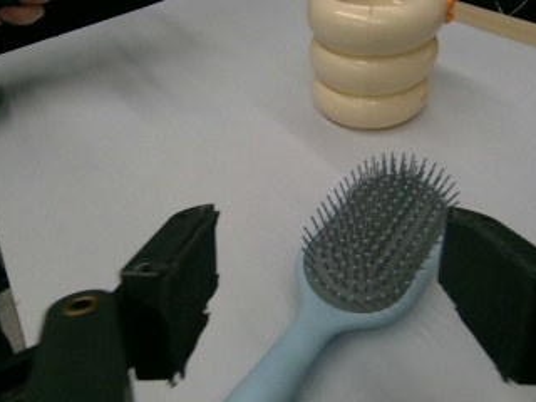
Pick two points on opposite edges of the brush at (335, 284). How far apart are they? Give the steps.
True size ≈ 6.2 cm
Opposite edges: (298, 267), (403, 316)
Apparent size = √((403 − 298)² + (316 − 267)²) = 116 px
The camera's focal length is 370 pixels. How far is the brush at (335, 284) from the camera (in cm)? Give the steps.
Distance = focal length × true size ÷ apparent size = 370 × 6.2 ÷ 116 = 19.8 cm
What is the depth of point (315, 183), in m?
0.28
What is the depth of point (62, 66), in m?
0.45
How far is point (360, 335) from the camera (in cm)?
19.8
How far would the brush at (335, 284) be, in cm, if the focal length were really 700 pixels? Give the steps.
Distance = focal length × true size ÷ apparent size = 700 × 6.2 ÷ 116 = 37.4 cm
